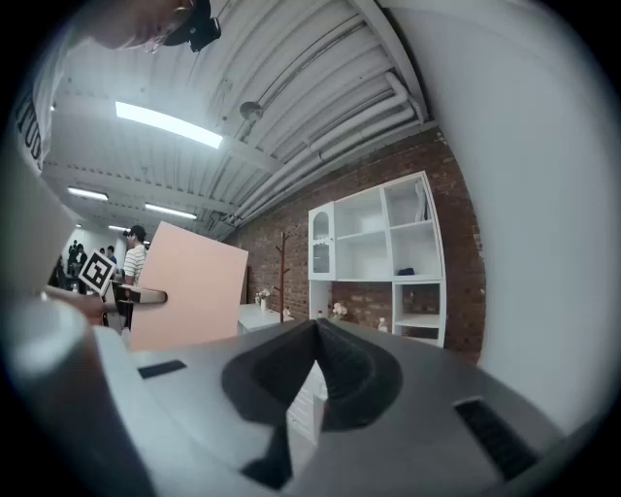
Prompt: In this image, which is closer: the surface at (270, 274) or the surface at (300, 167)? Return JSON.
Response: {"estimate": "surface at (300, 167)"}

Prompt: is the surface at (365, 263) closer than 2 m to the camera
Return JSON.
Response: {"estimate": true}

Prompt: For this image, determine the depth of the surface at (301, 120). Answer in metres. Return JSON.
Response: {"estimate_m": 1.30}

